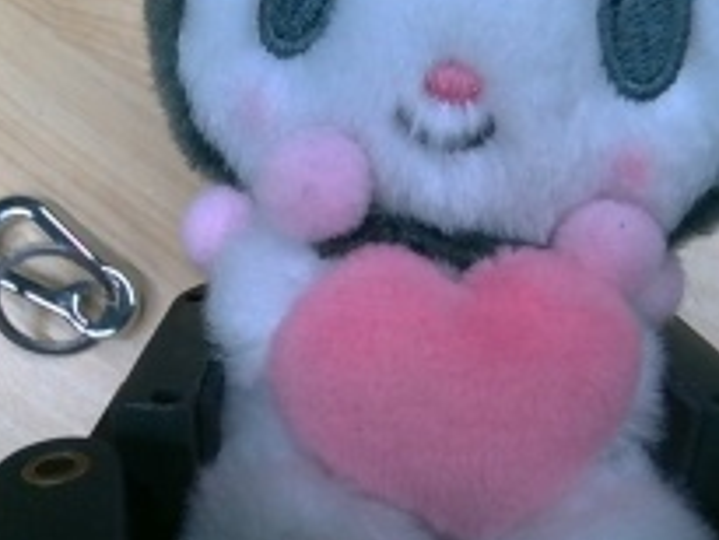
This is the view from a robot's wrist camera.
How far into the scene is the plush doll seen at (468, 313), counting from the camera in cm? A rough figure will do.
7 centimeters.

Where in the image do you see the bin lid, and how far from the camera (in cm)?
This photo doesn't show any bin lid.

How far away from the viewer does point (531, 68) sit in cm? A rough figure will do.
7 centimeters.

